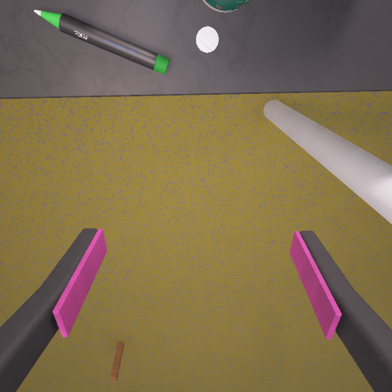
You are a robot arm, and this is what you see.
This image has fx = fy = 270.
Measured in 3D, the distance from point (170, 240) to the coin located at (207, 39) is 141 centimeters.
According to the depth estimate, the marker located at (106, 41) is 29 centimeters from the camera.
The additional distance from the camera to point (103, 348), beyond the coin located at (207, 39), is 182 centimeters.
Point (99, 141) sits 132 centimeters from the camera.
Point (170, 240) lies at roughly 163 centimeters from the camera.
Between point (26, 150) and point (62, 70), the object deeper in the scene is point (26, 150).
